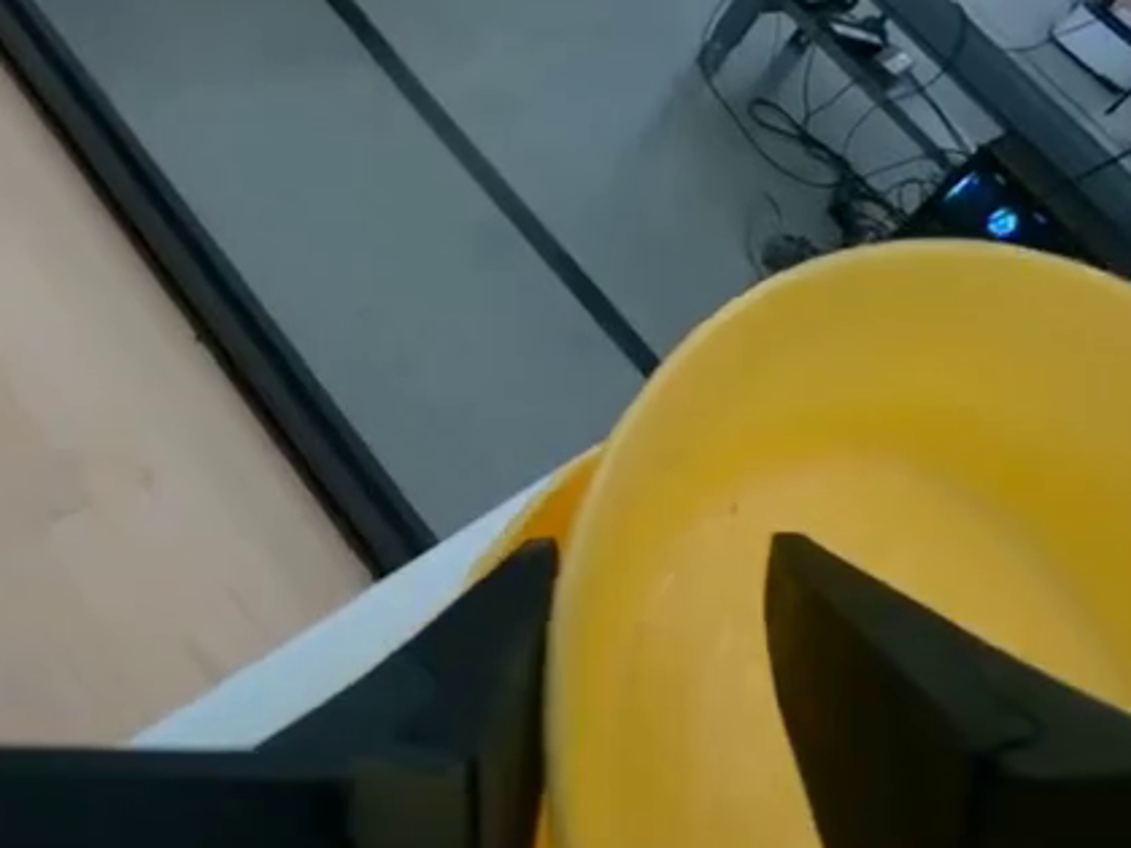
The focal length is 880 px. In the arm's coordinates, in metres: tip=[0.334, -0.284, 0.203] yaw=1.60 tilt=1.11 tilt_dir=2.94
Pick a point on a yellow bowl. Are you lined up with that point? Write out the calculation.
Yellow bowl: pixel (954, 406)
Where the gripper would land if lowered vertically: (623, 600)
Error right in the picture ≈ 0.045 m
Error up in the picture ≈ 0.032 m
Picture right, in the arm's axes = (cos(yaw), sin(yaw)) = (cos(1.60), sin(1.60)) = (-0.029, 1.000)
Picture up, in the arm's axes = (-sin(yaw), cos(yaw)) = (-1.000, -0.029)
Move = error right × picture right + error up × picture up = 0.045 × (-0.029, 1.000) + 0.032 × (-1.000, -0.029) = (-0.033, 0.044) m
New position = tip + move = (0.334, -0.284) + (-0.033, 0.044) = (0.301, -0.240) m
Distance to move = √((-0.033)² + 0.044²) = 0.055 m
Lined up (within 0.02 m)? 0.055 ≥ 0.02, so no
